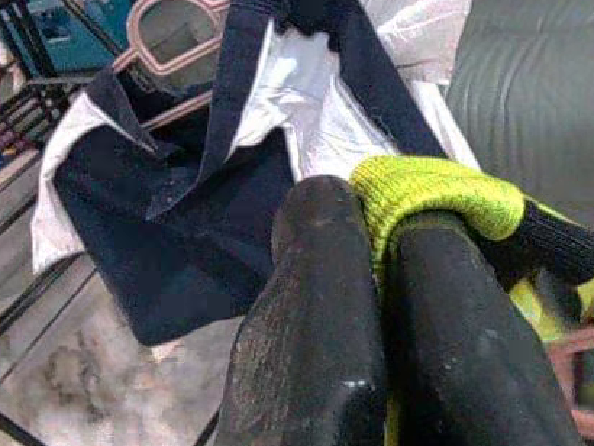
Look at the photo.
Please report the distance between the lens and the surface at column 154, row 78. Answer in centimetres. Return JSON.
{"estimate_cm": 51.0}
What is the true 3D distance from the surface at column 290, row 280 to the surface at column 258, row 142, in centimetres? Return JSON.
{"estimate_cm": 43.8}
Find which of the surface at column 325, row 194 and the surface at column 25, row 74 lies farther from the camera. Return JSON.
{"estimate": "surface at column 25, row 74"}
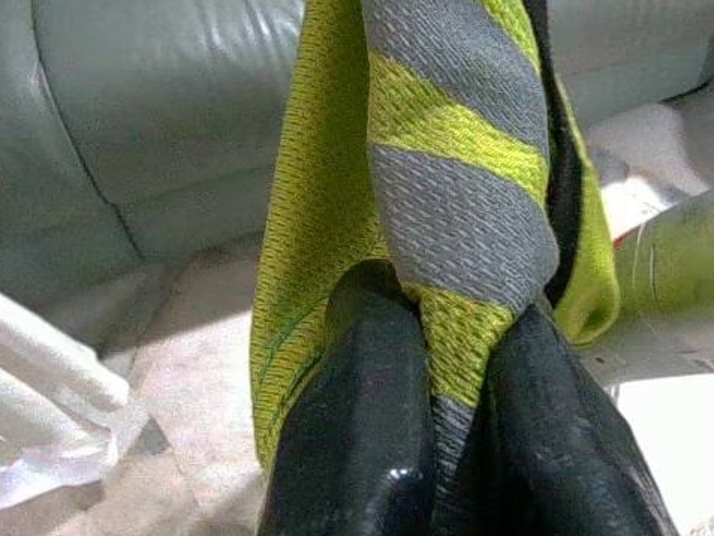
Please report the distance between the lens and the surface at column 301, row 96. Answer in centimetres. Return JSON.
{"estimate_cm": 11.2}
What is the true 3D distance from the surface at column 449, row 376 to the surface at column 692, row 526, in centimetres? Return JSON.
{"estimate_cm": 86.7}
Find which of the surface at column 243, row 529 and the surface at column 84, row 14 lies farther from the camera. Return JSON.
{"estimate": "surface at column 243, row 529"}
